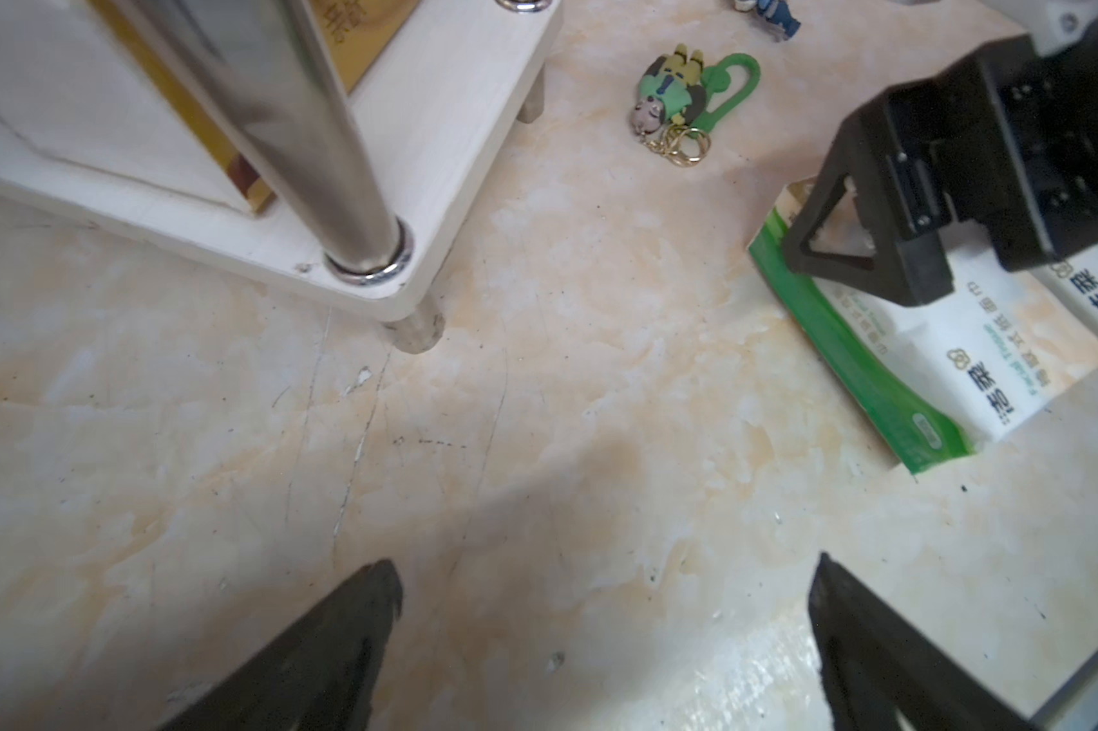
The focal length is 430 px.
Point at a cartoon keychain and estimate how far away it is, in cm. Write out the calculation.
Position in the image: (678, 85)
Opposite edges: (650, 66), (722, 118)
Size in pixels = √((722 − 650)² + (118 − 66)²) = 89 px
Physical size ≈ 5.7 cm
Distance from the camera = focal length × physical size ÷ size in pixels = 430 × 5.7 ÷ 89 = 27.5 cm
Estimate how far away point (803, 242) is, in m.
0.203
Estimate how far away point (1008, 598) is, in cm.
19.5
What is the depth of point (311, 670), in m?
0.068
